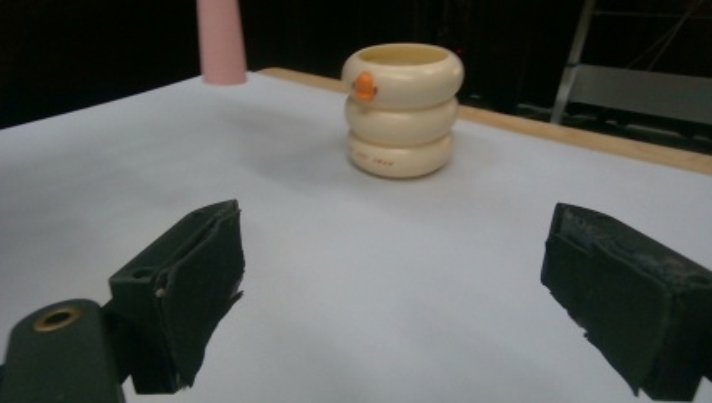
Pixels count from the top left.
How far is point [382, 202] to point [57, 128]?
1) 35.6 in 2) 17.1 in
2)
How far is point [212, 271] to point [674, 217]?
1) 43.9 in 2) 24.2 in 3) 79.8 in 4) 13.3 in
4)
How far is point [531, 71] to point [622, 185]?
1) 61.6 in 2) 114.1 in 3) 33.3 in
1)
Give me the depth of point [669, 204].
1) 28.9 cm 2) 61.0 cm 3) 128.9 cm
1)
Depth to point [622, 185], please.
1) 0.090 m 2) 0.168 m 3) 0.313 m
3)
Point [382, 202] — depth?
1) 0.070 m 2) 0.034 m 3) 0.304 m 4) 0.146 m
3)
